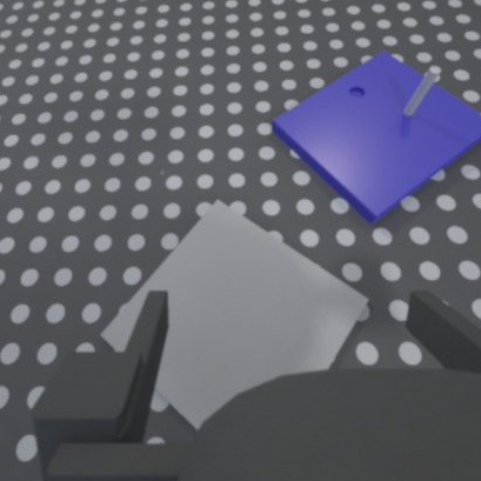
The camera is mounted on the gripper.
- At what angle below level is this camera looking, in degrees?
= 69
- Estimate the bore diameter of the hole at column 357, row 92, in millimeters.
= 9
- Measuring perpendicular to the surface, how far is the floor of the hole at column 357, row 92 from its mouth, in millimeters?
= 3
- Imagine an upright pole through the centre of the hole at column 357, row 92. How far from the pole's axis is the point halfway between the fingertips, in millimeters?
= 140
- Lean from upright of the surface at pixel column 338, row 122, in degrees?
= 90
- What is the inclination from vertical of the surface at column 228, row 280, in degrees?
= 90
